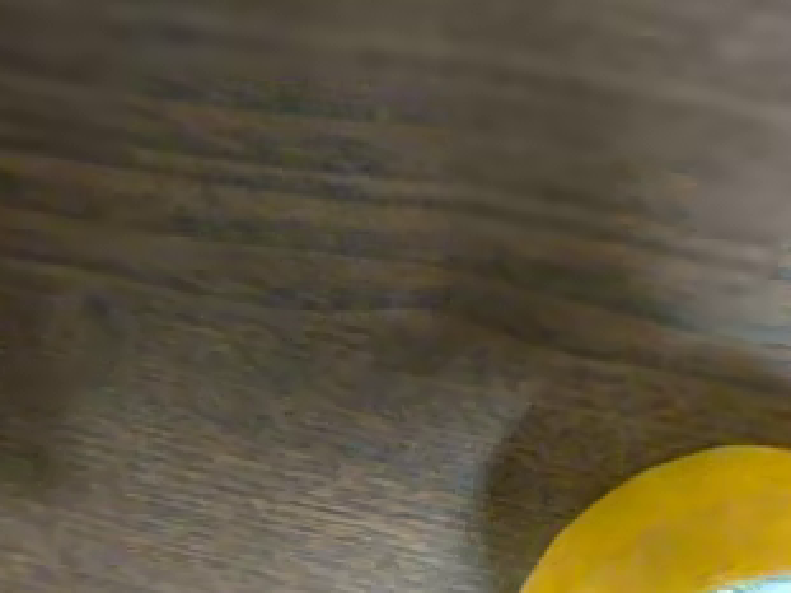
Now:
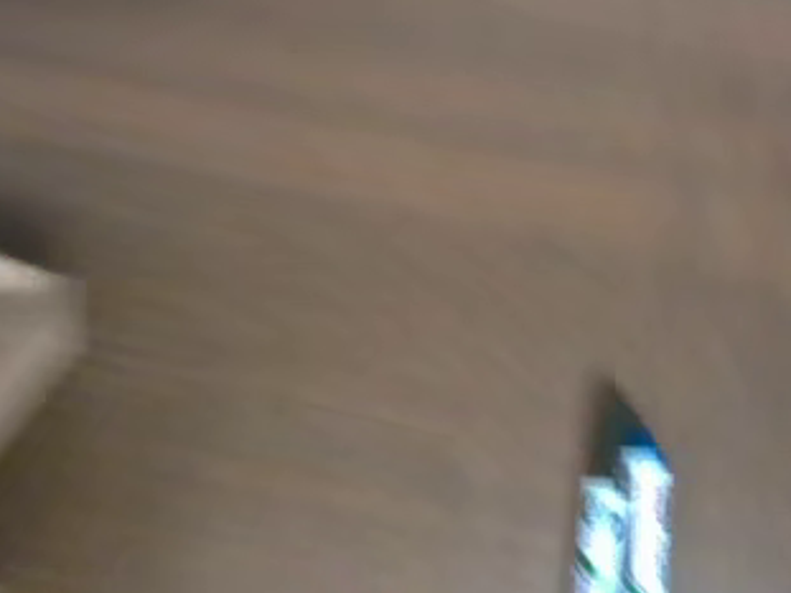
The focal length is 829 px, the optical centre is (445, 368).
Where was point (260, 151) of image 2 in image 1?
out of view
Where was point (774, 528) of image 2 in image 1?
out of view
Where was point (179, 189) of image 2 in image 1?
out of view
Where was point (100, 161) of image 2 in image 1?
out of view
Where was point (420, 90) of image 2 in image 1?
out of view
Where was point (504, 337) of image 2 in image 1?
out of view
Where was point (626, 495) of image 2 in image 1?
out of view
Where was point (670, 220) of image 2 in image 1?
out of view
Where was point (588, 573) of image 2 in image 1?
out of view
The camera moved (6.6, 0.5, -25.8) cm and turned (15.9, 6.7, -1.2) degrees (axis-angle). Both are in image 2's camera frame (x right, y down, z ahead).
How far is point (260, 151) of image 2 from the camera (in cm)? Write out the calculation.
Same point in image 1: out of view, so can't triangulate
Estimated depth ≈ 37.7 cm
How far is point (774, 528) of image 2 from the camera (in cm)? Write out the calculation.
Same point in image 1: out of view, so can't triangulate
Estimated depth ≈ 37.1 cm
